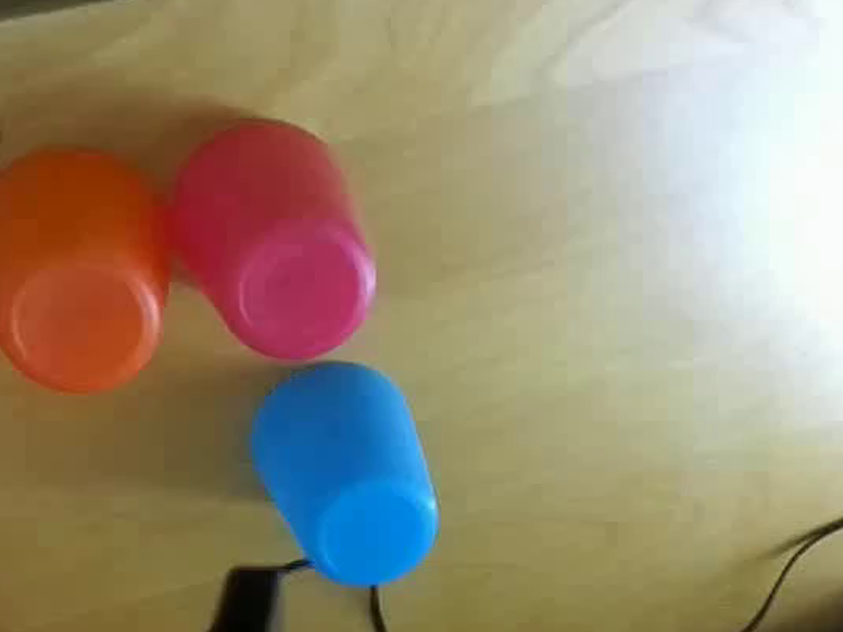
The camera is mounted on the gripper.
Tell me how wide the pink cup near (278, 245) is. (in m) 0.066 meters
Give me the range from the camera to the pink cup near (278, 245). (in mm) 390 millimeters
